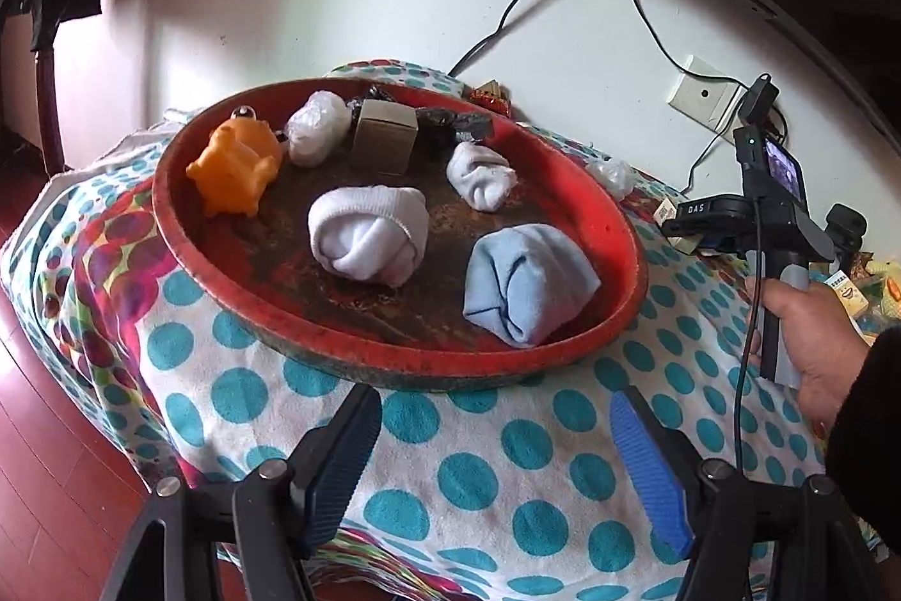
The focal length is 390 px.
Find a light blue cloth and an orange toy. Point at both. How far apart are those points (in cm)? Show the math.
Light blue cloth: at (531, 277), depth: about 18.4 cm
Orange toy: at (243, 156), depth: about 16.9 cm
Offset across the image: about 16.2 cm
Depth offset = 18.4 - 16.9 = 1.5 cm
Distance = sqrt(offset across the image^2 + depth offset^2) = sqrt(16.2^2 + 1.5^2) = 16.3 cm
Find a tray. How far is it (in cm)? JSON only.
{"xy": [310, 309], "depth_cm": 17.1}
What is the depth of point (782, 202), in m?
0.222
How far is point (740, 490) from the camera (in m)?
0.063
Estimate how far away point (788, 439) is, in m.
0.222
